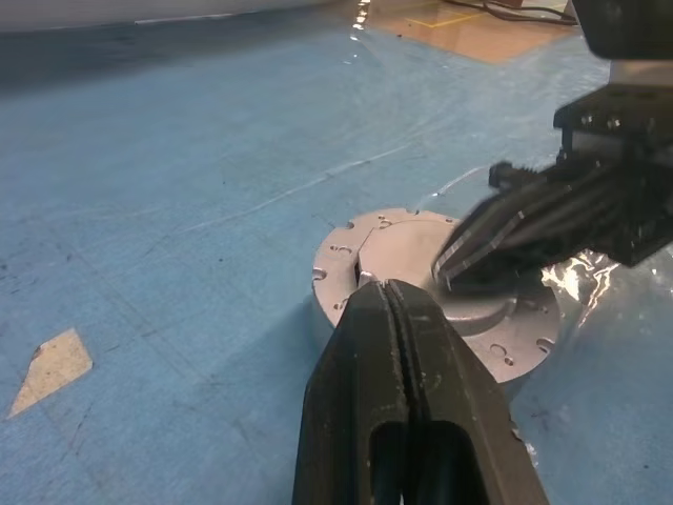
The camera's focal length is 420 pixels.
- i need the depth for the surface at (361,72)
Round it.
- 0.45 m
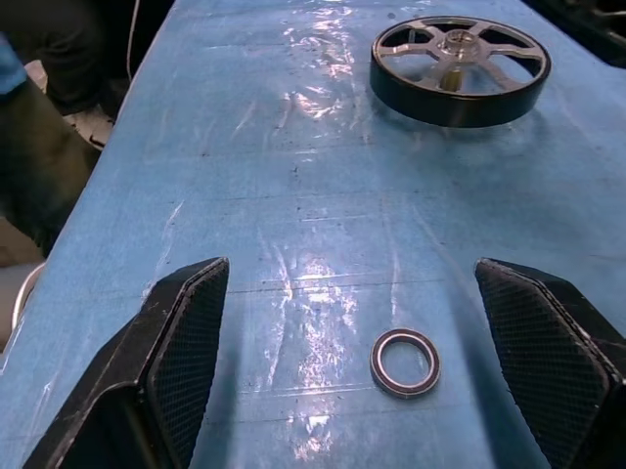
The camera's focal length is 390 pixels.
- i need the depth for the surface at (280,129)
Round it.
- 0.19 m
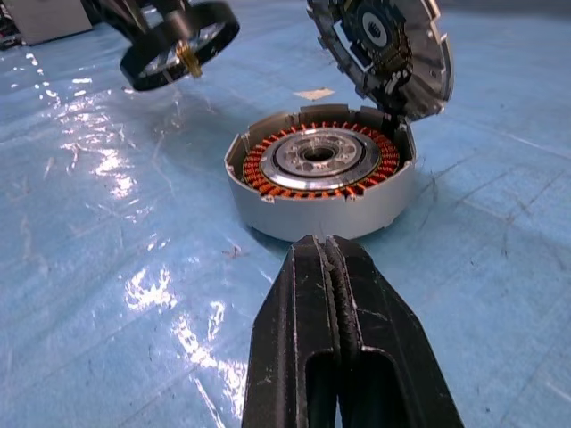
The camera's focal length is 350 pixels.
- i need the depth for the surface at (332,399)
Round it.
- 0.06 m
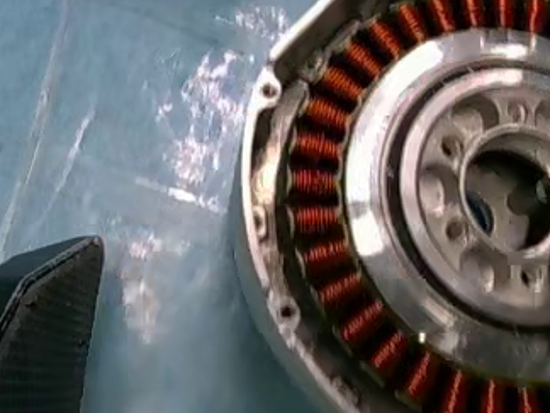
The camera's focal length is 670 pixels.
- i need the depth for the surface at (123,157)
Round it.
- 0.12 m
